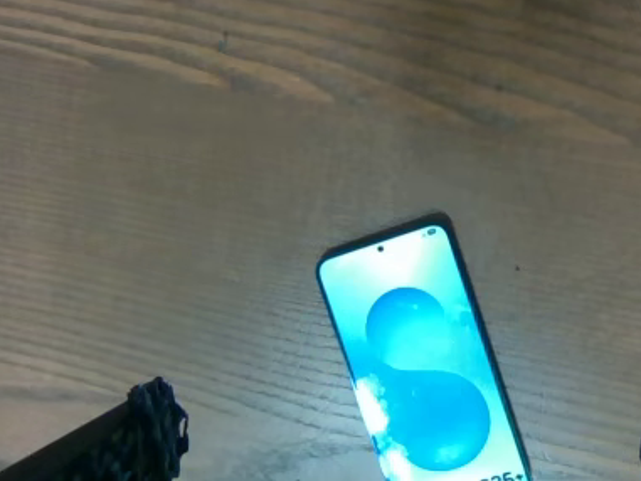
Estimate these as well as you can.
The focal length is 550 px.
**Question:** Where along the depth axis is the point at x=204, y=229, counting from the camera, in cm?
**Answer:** It's roughly 31.6 cm from the lens.

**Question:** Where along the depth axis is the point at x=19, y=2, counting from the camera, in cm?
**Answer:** It's roughly 33.1 cm from the lens.

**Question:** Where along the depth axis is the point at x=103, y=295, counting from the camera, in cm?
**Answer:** It's roughly 33.0 cm from the lens.

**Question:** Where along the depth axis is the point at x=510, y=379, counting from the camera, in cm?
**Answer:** It's roughly 28.6 cm from the lens.

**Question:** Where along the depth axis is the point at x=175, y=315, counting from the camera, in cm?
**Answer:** It's roughly 32.2 cm from the lens.

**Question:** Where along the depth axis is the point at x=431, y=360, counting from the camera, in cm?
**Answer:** It's roughly 28.5 cm from the lens.

